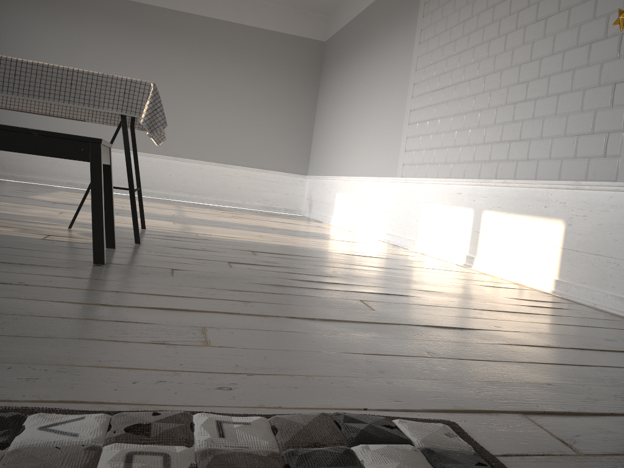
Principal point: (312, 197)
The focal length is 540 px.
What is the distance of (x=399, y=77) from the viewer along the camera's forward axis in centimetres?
520

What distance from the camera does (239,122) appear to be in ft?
25.6

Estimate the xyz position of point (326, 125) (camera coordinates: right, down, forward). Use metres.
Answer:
(0.21, -0.99, 7.43)

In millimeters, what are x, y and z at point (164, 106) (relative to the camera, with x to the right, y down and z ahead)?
(-2050, -1257, 7511)

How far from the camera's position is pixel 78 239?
2.52 metres

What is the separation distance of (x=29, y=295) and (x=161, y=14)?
22.3ft

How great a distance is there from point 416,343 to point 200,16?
23.1ft

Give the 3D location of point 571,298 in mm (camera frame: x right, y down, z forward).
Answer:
(1291, 504, 2684)

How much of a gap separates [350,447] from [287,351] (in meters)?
0.49

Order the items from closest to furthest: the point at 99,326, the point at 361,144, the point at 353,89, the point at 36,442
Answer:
the point at 36,442 → the point at 99,326 → the point at 361,144 → the point at 353,89

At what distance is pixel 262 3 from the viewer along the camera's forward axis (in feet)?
25.6

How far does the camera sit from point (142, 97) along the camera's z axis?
8.42ft

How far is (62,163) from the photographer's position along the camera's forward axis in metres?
7.20

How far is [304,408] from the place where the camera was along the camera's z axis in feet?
3.00

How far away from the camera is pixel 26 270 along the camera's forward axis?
5.61 ft

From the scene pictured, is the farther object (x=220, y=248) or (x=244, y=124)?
(x=244, y=124)

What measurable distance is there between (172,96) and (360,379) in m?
6.99

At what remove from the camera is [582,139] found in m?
2.74

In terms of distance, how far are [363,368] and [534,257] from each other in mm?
2177

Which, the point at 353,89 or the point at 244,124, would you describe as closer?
the point at 353,89

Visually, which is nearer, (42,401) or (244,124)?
(42,401)

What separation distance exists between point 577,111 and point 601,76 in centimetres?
21

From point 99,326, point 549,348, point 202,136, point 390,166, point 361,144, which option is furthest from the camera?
point 202,136
